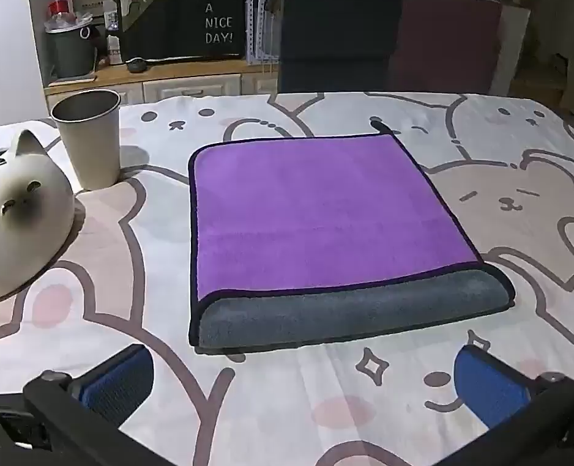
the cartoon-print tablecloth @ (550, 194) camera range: 56.6 cm.
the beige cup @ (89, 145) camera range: 47.7 cm.
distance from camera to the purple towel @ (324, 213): 50.2 cm.
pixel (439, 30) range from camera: 191.8 cm.
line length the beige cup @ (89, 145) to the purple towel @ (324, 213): 27.5 cm.
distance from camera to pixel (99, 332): 37.0 cm.
